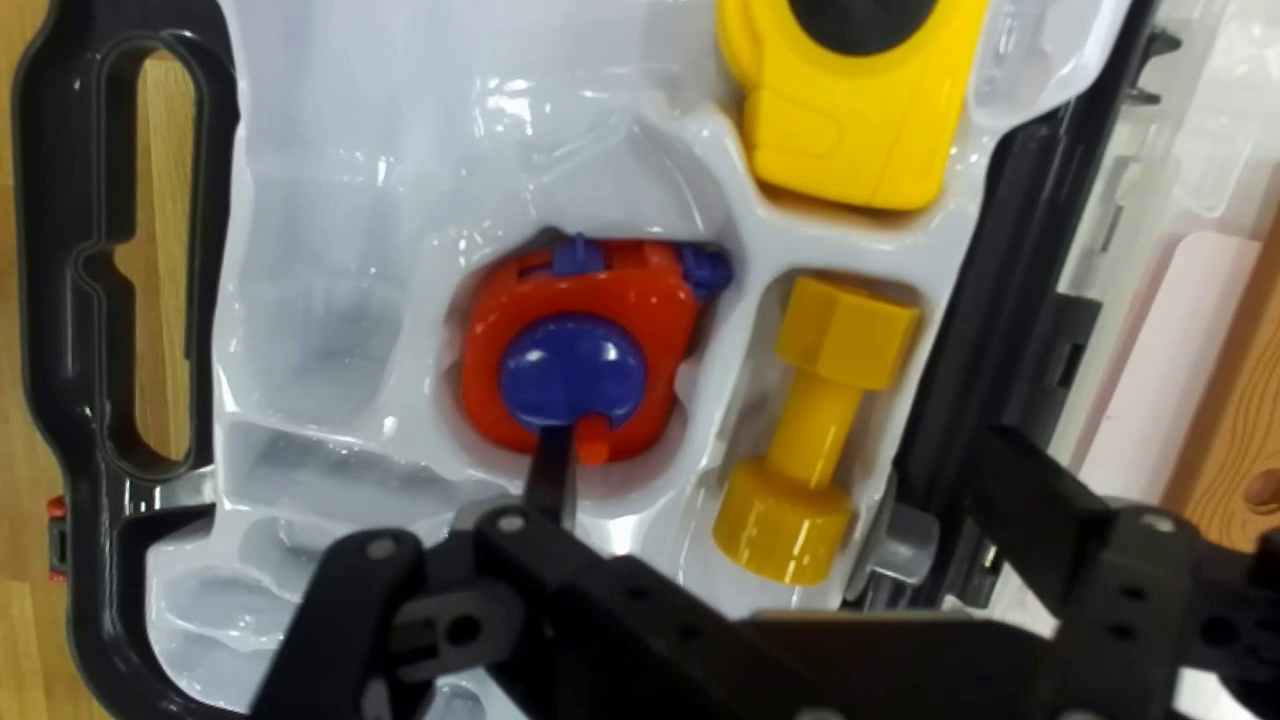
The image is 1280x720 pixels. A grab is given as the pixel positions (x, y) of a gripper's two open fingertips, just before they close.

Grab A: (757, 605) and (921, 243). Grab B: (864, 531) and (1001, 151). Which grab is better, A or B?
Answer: A

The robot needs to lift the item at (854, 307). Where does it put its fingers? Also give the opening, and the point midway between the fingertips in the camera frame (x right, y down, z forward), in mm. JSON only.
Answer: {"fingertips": [[751, 588], [893, 255]], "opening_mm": 81, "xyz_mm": [37, 15, 154]}

